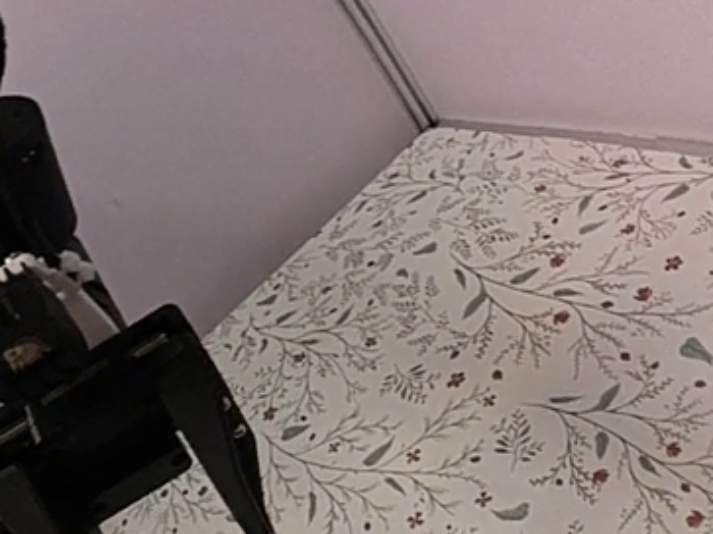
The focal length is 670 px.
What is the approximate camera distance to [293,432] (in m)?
0.630

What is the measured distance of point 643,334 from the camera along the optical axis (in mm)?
495

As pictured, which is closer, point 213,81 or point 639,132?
point 639,132

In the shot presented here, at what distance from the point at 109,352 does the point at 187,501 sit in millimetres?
453

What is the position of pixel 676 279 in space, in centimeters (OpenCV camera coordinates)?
(26.5, 1.1, 51.4)

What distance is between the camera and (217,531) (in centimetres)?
57.7

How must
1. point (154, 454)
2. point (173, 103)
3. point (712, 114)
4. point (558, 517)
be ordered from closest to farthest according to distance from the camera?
point (154, 454) → point (558, 517) → point (712, 114) → point (173, 103)

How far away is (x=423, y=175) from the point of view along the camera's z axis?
87.9cm

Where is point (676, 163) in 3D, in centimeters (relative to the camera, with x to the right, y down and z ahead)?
(32.2, -10.0, 61.6)

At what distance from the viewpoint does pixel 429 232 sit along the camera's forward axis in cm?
77.1

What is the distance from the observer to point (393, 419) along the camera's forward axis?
57.8 centimetres

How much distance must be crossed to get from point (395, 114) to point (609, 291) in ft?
1.803

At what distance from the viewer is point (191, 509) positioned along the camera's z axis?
61.6cm

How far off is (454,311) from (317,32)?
19.35 inches

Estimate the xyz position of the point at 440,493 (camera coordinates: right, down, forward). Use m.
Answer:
(0.067, 0.171, 0.489)

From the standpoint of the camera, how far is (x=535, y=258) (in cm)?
63.5

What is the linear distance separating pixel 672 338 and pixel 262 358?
454mm

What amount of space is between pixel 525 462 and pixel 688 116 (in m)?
0.396

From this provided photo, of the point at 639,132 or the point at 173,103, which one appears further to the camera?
the point at 173,103

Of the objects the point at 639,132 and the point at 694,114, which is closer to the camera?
the point at 694,114

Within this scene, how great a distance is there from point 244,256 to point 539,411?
0.528m

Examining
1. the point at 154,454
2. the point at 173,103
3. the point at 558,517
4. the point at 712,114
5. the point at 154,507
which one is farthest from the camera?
the point at 173,103

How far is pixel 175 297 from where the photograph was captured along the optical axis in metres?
0.883
